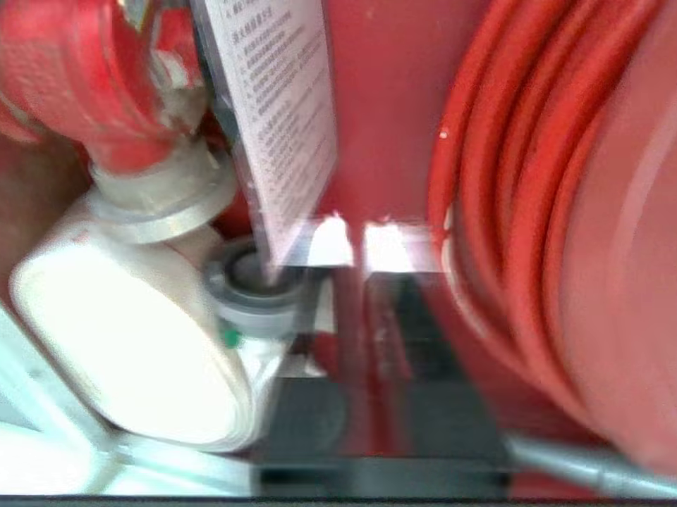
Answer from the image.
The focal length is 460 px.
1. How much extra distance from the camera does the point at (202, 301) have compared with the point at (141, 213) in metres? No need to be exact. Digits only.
0.08
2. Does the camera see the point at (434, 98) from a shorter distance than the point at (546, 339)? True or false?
False.
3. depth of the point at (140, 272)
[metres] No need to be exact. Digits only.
0.34
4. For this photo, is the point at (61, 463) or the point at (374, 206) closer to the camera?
point at (374, 206)
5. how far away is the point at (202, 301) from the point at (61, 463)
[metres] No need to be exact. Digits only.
0.37
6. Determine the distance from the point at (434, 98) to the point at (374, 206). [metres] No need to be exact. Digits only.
0.10
